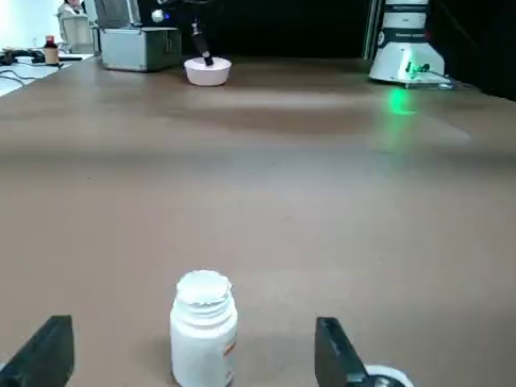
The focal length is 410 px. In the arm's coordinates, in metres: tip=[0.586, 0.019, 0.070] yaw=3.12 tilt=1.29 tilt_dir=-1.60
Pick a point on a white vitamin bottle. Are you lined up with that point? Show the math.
White vitamin bottle: pixel (203, 316)
Going straight down, the gripper lands: below the picture
Offset right in the picture ≈ 0.001 m
Offset up in the picture ≈ 0.032 m
Picture right, in the arm's axes = (cos(yaw), sin(yaw)) = (cos(3.12), sin(3.12)) = (-1.000, 0.022)
Picture up, in the arm's axes = (-sin(yaw), cos(yaw)) = (-0.022, -1.000)
Move = offset right × picture right + offset up × picture up = 0.001 × (-1.000, 0.022) + 0.032 × (-0.022, -1.000) = (-0.002, -0.032) m
Goal = tip + move = (0.586, 0.019) + (-0.002, -0.032) = (0.584, -0.013) m
Length of the move = √((-0.002)² + (-0.032)²) = 0.032 m
Lined up (within 0.02 m)? 0.032 ≥ 0.02, so no
